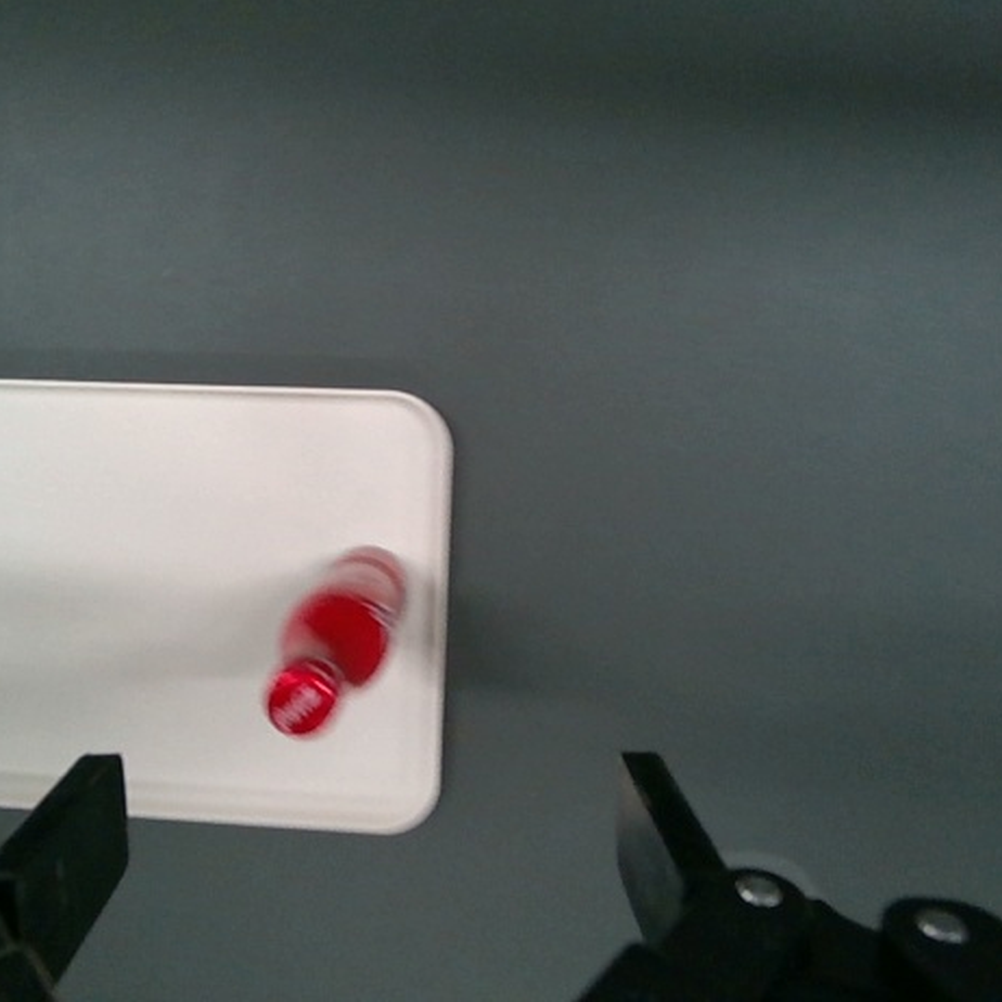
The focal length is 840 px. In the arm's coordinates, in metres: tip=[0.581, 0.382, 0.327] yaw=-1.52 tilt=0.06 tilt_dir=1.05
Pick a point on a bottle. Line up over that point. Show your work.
Bottle: pixel (335, 638)
Spot straight below the gripper: (432, 518)
Offset right in the image ≈ -0.038 m
Offset up in the image ≈ -0.033 m
Image right, in the arm's axes = (cos(yaw), sin(yaw)) = (cos(-1.52), sin(-1.52)) = (0.051, -0.999)
Image up, in the arm's axes = (-sin(yaw), cos(yaw)) = (0.999, 0.051)
Move = offset right × image right + offset up × image up = -0.038 × (0.051, -0.999) + (-0.033) × (0.999, 0.051) = (-0.035, 0.036) m
New position = tip + move = (0.581, 0.382) + (-0.035, 0.036) = (0.546, 0.418) m
Length of the move = √((-0.035)² + 0.036²) = 0.050 m
Lined up already (within 0.02 m)? 0.050 ≥ 0.02, so no
